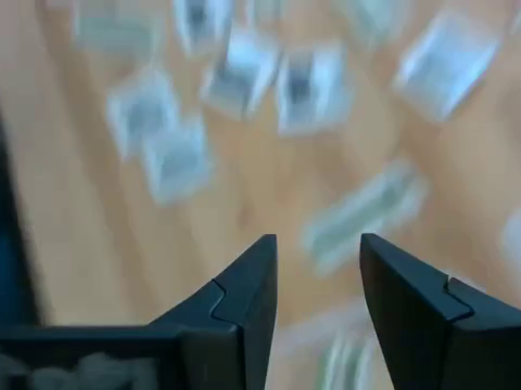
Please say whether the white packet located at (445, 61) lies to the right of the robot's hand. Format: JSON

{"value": true}

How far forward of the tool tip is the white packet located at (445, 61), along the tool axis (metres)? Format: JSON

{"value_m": 0.186}

